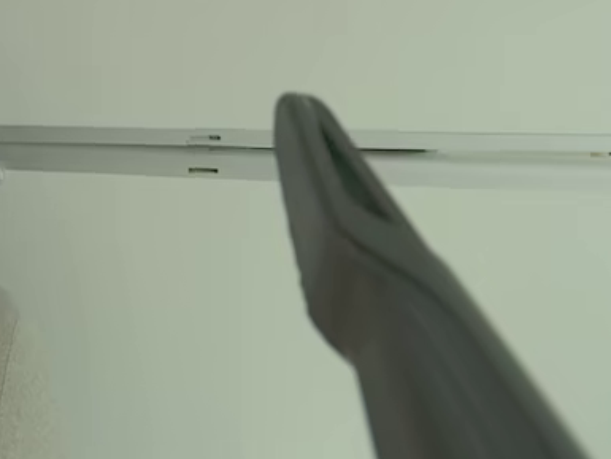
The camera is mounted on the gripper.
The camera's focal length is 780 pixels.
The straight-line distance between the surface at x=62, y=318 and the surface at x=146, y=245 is 21 centimeters.
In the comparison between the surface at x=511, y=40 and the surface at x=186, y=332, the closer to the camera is the surface at x=511, y=40.
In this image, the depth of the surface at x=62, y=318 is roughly 109 centimeters.
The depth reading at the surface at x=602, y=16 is 75 centimeters.
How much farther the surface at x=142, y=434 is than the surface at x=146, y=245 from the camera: 37 centimeters.
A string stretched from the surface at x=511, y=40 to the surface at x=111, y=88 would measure 38 centimeters.
